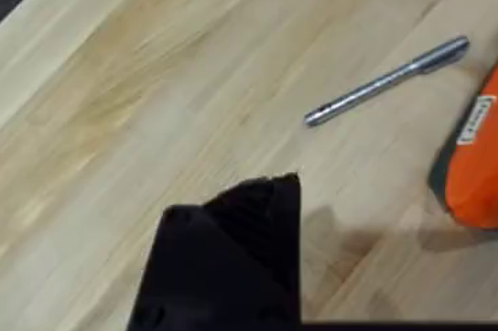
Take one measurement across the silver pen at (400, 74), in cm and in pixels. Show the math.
True size ≈ 14.1 cm
Opposite edges: (304, 119), (468, 43)
Size in pixels = √((468 - 304)² + (119 - 43)²) = 181 px
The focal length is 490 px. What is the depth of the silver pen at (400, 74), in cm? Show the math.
Depth = focal length × true size / size in pixels = 490 × 14.1 / 181 = 38.2 cm
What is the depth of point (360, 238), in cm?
37.0
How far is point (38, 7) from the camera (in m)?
0.476
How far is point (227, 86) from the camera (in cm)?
42.1
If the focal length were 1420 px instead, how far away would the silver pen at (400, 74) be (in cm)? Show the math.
Depth = focal length × true size / size in pixels = 1420 × 14.1 / 181 = 110.6 cm
